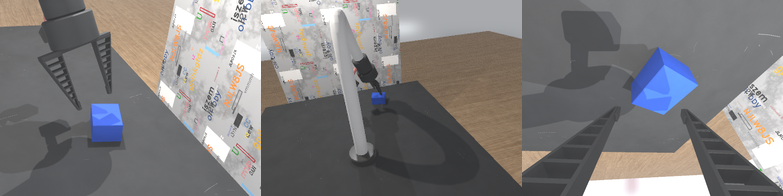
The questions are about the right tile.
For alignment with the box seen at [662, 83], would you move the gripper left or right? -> right
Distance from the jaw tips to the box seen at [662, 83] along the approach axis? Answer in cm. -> about 2.6 centimeters
